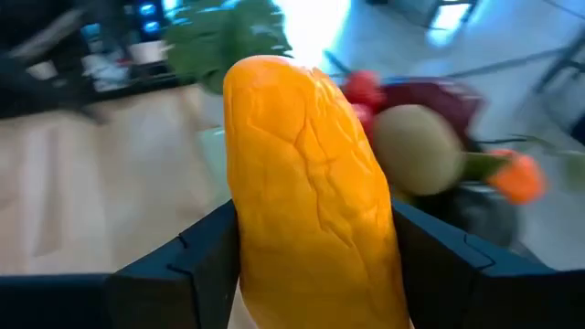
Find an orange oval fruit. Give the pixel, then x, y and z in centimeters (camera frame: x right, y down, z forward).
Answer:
[311, 183], at (0.6, 0.6, 8.3)

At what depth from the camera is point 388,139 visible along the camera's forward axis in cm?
19.8

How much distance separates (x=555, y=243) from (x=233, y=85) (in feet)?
6.604

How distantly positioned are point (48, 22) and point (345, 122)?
9.87 inches

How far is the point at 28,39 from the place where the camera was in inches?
8.44

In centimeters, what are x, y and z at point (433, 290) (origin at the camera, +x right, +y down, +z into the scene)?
(3.5, 3.1, 7.3)

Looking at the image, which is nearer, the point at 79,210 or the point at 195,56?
the point at 195,56

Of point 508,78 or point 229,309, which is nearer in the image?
point 229,309

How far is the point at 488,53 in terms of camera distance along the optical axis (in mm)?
2769

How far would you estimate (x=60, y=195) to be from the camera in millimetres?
418

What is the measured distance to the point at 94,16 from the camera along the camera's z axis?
224 millimetres

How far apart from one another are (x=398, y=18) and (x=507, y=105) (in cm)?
144.1

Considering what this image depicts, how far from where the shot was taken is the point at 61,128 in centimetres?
49.8

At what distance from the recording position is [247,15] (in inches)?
14.64

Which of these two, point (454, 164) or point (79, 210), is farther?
point (79, 210)

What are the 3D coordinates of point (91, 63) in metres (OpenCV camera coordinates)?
(-0.390, -0.196, 0.579)

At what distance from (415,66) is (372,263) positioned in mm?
2729

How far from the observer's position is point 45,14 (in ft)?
0.706
